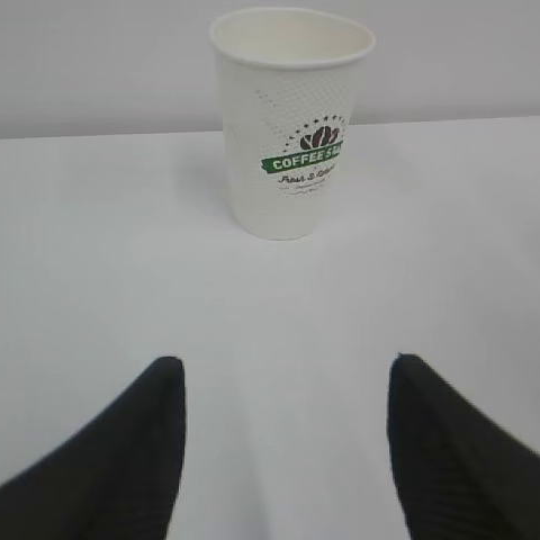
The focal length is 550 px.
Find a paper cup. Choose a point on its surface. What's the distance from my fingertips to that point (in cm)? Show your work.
Where the fingertips would meet: pixel (287, 397), depth ≈ 12.0 cm
Paper cup: pixel (295, 124), depth ≈ 28.6 cm
Ahead = object depth - fingertip depth = 28.6 - 12.0 = 16.6 cm
Right of the fingertips ≈ 0.7 cm
Down from the fingertips ≈ -9.8 cm
Total distance = √(ahead² + right² + down²) = √(16.6² + 0.7² + (-9.8)²) = 19.3 cm
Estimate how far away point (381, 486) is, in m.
0.223
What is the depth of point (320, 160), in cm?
31.1
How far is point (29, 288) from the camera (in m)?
0.296
